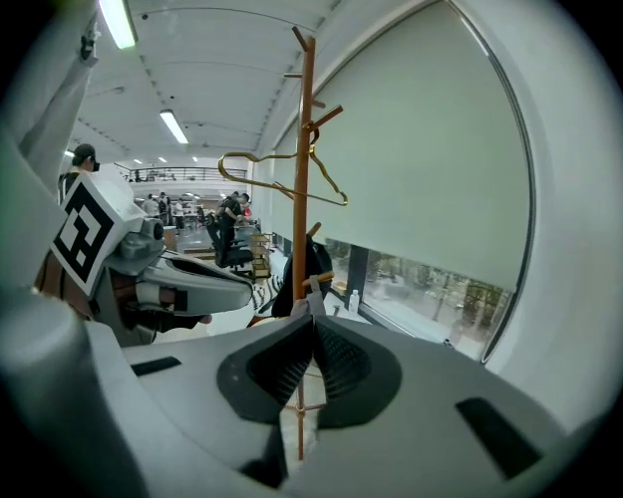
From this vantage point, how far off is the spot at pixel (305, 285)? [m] I'd say 0.378 m.
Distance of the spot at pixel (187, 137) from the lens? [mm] I'd estimate 2427 mm.
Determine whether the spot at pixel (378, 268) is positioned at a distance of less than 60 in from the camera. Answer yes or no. yes
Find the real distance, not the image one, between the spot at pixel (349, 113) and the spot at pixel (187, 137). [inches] Roughly 152.3 in.
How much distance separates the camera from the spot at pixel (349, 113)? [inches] It's 35.9 in away.
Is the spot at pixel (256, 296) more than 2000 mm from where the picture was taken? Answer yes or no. no
